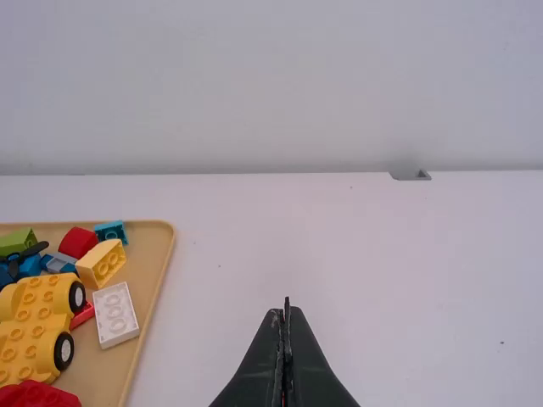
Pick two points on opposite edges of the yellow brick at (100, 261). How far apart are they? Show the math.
Real size ~ 3.7 cm
Endpoints: (89, 250), (114, 275)
Size in pixels = sqrt((114 - 89)**2 + (275 - 250)**2) = 35 px
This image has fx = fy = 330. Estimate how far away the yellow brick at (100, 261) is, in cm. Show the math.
Distance from the camera = focal length * real size / size in pixels = 330 * 3.7 / 35 = 34.9 cm
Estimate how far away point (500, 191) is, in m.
0.53
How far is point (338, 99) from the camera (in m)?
0.53
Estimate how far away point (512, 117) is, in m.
0.56
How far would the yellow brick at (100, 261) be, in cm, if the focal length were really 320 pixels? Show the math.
Distance from the camera = focal length * real size / size in pixels = 320 * 3.7 / 35 = 33.8 cm
